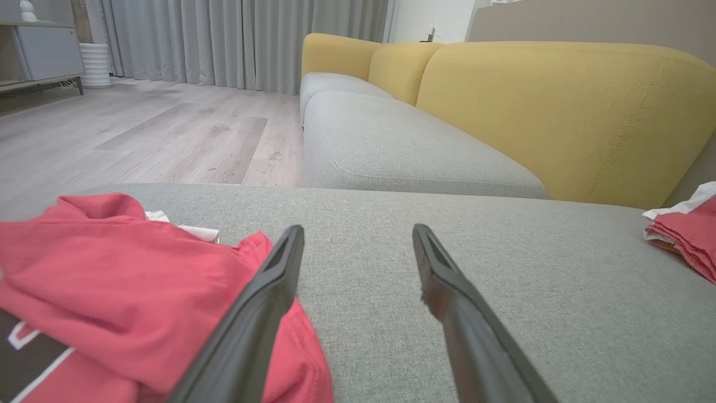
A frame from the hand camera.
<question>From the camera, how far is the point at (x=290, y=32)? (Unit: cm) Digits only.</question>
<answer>299.3</answer>
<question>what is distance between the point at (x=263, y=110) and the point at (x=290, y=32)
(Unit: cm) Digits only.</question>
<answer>131.3</answer>
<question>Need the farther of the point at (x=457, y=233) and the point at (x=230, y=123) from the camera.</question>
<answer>point at (x=230, y=123)</answer>
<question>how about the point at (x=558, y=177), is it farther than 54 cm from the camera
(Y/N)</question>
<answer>Y</answer>
